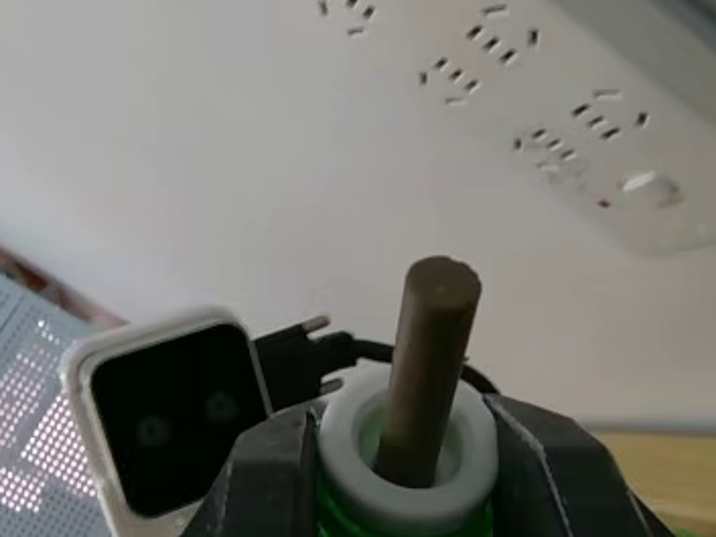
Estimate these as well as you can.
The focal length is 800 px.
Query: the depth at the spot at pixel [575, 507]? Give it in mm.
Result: The depth is 71 mm.
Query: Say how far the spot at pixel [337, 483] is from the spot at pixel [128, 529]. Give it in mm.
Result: My estimate is 130 mm.
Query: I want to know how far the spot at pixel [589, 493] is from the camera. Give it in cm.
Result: 7 cm from the camera.
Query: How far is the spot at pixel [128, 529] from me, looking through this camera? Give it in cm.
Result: It's 19 cm away.
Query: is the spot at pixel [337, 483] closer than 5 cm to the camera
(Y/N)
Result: N
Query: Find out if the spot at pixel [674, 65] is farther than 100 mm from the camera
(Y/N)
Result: Y
